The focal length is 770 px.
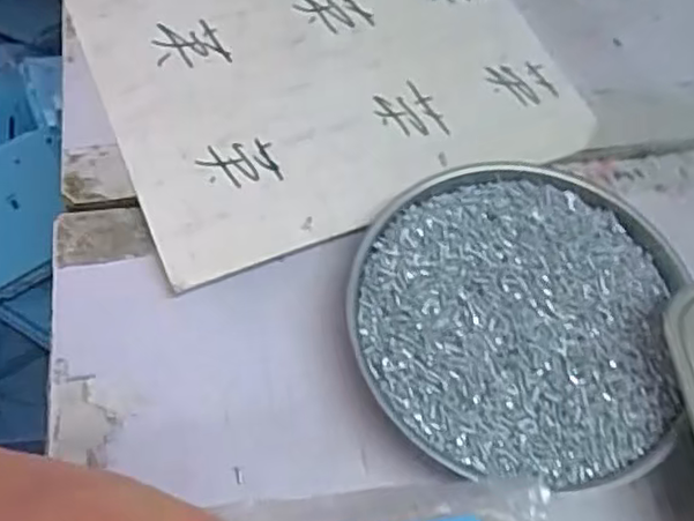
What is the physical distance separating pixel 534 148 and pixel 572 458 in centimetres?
14.5

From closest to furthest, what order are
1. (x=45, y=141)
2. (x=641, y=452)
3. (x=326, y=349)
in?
(x=641, y=452) → (x=326, y=349) → (x=45, y=141)

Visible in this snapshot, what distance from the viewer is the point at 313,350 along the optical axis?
313 millimetres

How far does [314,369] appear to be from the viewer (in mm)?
311

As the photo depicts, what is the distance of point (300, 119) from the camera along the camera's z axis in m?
0.357

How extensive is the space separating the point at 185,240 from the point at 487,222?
12.8 cm

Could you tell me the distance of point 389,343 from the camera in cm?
30.0

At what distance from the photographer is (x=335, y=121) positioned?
0.357 metres

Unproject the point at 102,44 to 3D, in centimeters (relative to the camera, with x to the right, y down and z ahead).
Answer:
(-12.0, -10.5, 37.3)

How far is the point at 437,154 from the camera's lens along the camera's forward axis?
0.351m

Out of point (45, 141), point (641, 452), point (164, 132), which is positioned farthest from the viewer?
point (45, 141)

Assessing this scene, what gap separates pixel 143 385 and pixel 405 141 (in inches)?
6.22

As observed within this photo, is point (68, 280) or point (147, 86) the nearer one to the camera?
point (68, 280)

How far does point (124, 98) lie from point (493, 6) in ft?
0.640

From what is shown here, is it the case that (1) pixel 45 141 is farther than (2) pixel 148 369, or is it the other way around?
(1) pixel 45 141

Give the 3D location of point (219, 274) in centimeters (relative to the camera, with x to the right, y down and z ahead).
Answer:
(-5.4, 0.6, 32.3)

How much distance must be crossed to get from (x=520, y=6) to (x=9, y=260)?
51.7cm

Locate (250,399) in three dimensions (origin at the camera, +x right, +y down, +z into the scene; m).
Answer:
(-0.039, 0.055, 0.304)

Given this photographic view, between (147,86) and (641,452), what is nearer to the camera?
(641,452)

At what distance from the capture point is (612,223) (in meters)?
0.328

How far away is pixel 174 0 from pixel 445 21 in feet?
0.449

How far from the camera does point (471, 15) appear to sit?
0.397 m

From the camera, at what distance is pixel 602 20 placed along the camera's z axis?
400 millimetres
